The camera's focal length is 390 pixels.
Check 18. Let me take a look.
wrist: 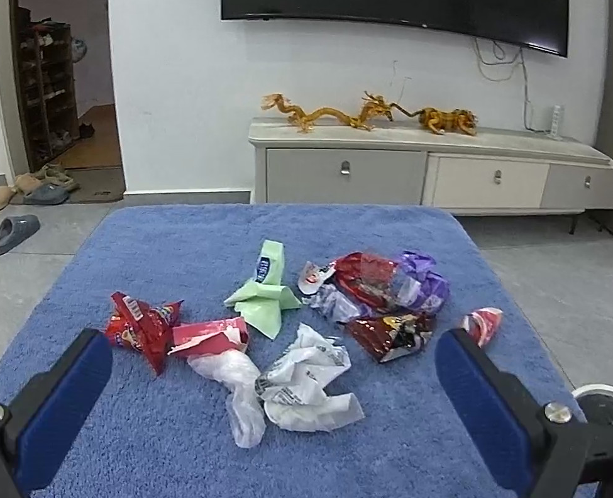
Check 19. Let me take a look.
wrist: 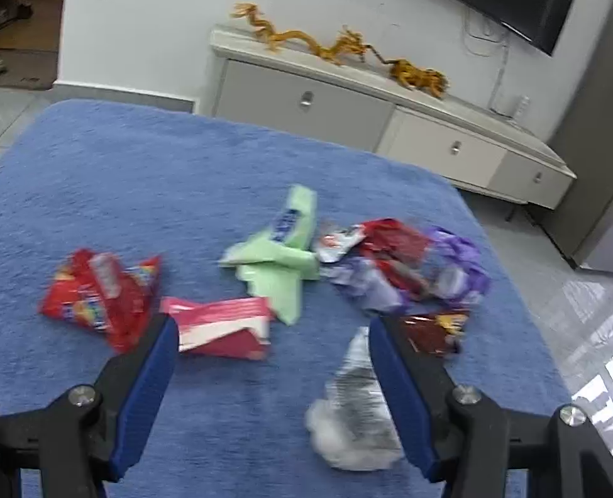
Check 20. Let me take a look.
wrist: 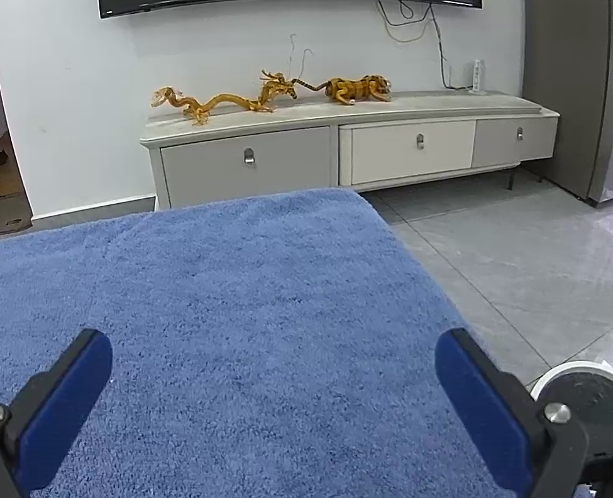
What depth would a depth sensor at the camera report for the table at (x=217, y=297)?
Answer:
Roughly 35.8 cm from the viewpoint.
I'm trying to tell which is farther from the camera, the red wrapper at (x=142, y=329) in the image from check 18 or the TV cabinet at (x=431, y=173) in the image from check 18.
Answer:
The more distant is the TV cabinet.
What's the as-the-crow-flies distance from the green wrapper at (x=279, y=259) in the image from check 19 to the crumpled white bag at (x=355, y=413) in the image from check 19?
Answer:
Approximately 13.2 cm.
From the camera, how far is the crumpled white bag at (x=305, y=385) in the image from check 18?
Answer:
About 27.7 cm from the camera.
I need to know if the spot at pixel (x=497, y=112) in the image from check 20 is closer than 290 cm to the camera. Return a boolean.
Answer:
True
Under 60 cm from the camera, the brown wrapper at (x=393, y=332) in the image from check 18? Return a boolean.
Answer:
True
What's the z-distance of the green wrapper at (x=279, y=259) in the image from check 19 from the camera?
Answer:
28.6 cm or so.
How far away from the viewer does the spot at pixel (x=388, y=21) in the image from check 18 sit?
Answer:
126.5 cm or so.
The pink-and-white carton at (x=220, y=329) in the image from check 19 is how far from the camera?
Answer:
Approximately 22.3 cm.
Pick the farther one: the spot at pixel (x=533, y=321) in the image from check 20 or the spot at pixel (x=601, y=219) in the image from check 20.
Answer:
The more distant is the spot at pixel (x=601, y=219) in the image from check 20.
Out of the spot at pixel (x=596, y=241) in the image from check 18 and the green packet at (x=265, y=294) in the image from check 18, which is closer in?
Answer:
Pretty sure it's the green packet at (x=265, y=294) in the image from check 18.
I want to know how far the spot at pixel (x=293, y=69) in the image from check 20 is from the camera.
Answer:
135.6 cm from the camera.
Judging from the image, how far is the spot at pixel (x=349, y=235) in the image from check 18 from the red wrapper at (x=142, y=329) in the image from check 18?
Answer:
The distance is about 33.3 cm.
